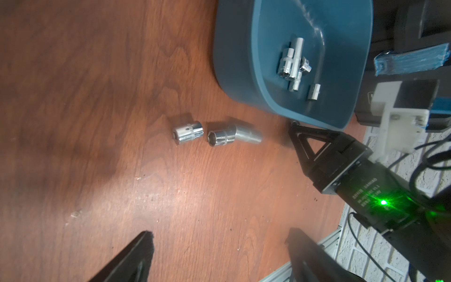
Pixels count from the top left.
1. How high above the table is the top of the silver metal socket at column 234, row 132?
Around 0.7 in
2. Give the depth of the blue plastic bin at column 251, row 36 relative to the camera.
Around 4.0 in
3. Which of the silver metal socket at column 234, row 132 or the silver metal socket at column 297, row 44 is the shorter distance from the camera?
The silver metal socket at column 234, row 132
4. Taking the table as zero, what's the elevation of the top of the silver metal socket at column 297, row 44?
Around 0.8 in
